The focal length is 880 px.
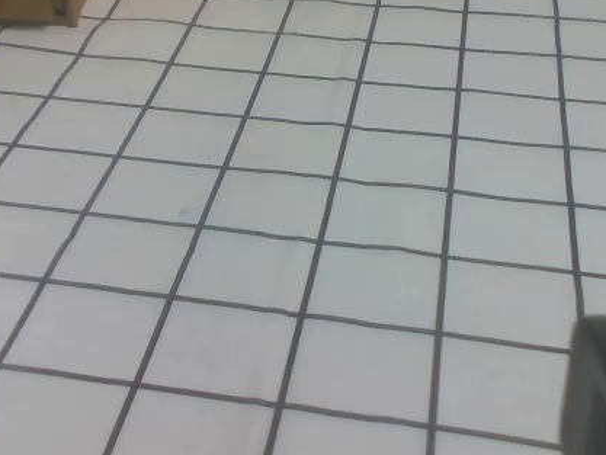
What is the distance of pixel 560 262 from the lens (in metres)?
0.325

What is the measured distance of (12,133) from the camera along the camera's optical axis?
38.9cm

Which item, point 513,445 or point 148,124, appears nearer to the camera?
point 513,445

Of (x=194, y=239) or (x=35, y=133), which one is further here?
(x=35, y=133)

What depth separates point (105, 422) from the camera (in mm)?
272

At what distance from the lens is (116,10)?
18.66 inches

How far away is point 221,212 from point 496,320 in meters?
0.114

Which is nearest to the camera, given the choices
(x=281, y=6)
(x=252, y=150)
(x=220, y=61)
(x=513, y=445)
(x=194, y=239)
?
(x=513, y=445)

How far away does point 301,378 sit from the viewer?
285mm

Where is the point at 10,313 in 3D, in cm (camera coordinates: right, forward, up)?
(-10.2, 30.7, -3.0)

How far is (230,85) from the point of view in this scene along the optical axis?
41.9 centimetres

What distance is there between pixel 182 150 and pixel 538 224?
152 mm

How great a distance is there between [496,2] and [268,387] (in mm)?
288

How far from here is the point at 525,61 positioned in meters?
0.433

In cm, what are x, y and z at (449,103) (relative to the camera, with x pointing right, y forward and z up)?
(6.8, 40.5, 5.7)

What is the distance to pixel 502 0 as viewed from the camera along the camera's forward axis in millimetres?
481

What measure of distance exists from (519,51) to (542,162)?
0.092 m

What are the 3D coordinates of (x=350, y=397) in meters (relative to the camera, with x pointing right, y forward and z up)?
(0.015, 0.279, -0.054)

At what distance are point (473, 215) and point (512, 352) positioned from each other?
0.229ft

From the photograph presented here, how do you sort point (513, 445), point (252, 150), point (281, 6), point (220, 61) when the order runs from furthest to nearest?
point (281, 6)
point (220, 61)
point (252, 150)
point (513, 445)

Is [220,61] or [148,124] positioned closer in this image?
[148,124]

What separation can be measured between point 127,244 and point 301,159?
8.5 cm

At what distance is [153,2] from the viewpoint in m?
0.481
